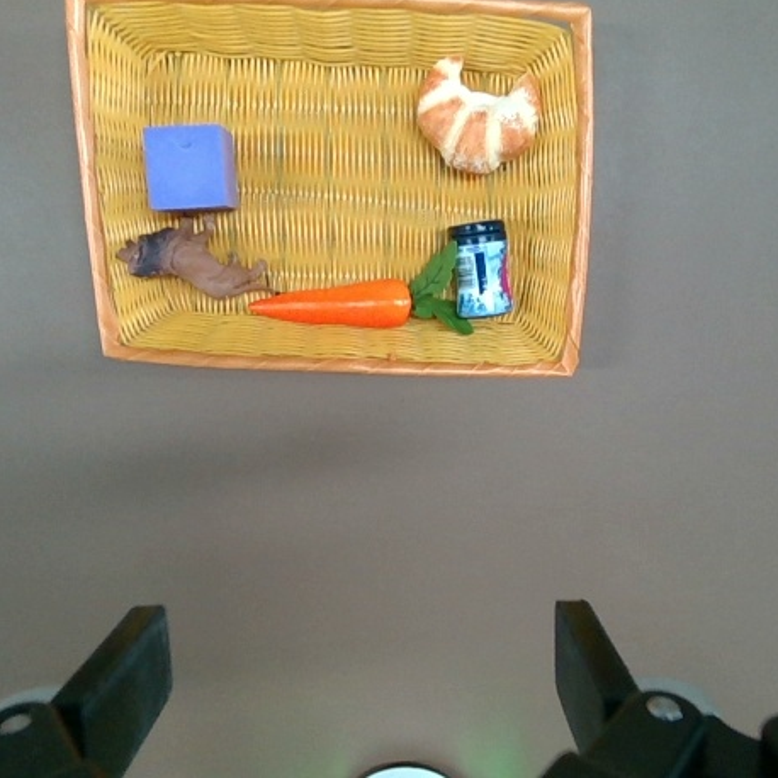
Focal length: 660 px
Question: What gripper opening do I need for the purple cube near 187,157? Reply in plain English.
Answer: I'd say 2.6 inches.

Question: If you stretched a string from the basket near 311,73 straight to the purple cube near 187,157, how long would it be? Reply in plain English.
Answer: approx 5.2 inches

